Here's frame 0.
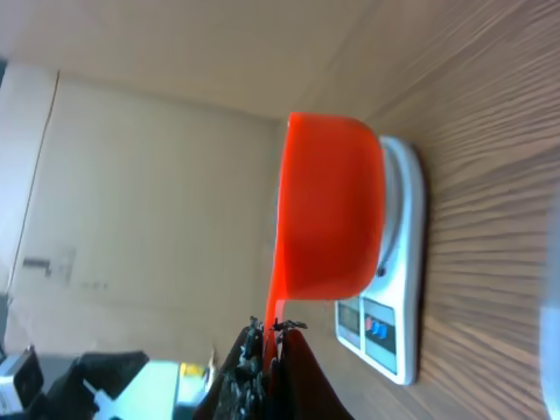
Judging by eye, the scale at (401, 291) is 31.1 centimeters from the camera.
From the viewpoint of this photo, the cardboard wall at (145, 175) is 107.5 centimeters away.
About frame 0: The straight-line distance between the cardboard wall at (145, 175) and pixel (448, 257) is 94.6 centimeters.
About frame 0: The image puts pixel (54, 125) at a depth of 102.2 centimeters.
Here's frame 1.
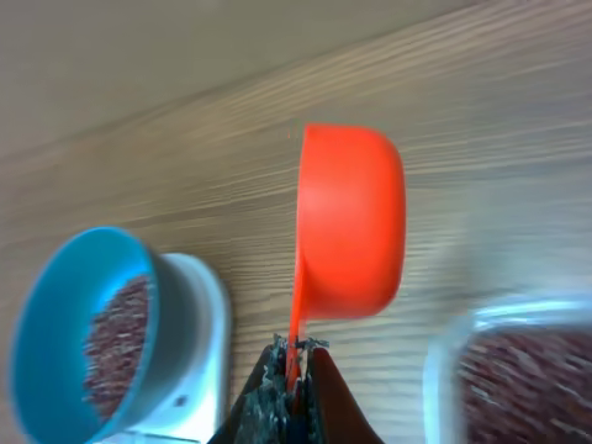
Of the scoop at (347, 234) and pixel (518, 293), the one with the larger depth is pixel (518, 293).
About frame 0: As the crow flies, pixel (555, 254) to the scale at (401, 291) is 12.6 centimeters.
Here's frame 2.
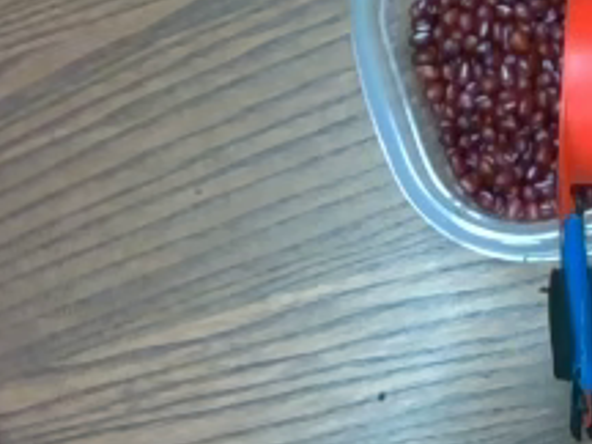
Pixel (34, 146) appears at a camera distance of 36.4 centimeters.
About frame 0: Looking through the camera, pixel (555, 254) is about 20.2 centimeters away.
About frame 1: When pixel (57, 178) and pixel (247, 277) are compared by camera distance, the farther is pixel (57, 178).
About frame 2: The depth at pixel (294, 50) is 34.0 centimeters.
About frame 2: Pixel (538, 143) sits 27.7 centimeters from the camera.
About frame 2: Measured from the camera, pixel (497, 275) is 31.1 centimeters away.
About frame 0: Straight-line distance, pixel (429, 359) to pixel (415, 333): 2.3 centimeters.
